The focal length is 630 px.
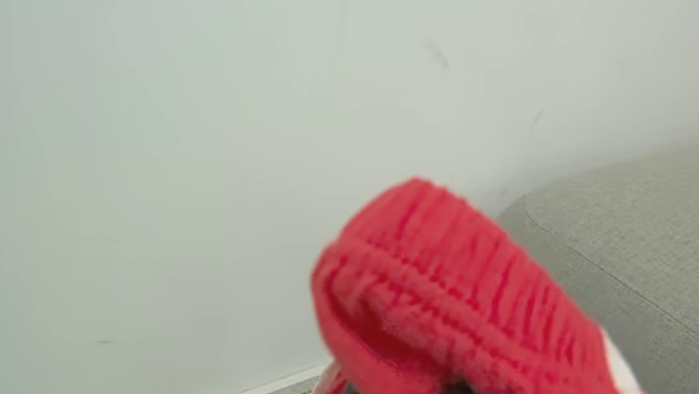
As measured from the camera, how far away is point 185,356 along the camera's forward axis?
67.0 centimetres

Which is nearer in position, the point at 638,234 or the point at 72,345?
the point at 638,234

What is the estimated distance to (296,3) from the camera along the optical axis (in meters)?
0.57

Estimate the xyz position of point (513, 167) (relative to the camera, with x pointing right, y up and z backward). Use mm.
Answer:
(208, 37, -796)

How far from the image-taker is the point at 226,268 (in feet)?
2.13

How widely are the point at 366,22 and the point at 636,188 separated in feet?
1.00

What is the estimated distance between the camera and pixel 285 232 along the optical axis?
0.67 metres

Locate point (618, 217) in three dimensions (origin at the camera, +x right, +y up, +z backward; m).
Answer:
(0.251, -0.018, -0.570)

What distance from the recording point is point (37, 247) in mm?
546

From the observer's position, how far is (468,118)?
2.371 feet

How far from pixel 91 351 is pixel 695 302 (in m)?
0.55

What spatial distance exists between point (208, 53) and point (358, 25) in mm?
142

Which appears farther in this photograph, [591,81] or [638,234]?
[591,81]

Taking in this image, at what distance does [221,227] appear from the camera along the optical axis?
24.69 inches

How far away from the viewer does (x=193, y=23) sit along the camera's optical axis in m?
0.54

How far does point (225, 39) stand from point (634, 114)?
586mm

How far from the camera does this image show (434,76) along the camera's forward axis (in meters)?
0.68

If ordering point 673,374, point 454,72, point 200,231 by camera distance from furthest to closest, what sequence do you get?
point 454,72
point 200,231
point 673,374

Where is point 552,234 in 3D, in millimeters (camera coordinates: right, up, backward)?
(192, -34, -582)

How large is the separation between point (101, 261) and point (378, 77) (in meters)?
0.31

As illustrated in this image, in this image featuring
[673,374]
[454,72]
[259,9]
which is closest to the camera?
[673,374]

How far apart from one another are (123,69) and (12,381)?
30.6 centimetres

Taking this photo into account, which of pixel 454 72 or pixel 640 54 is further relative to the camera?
pixel 640 54
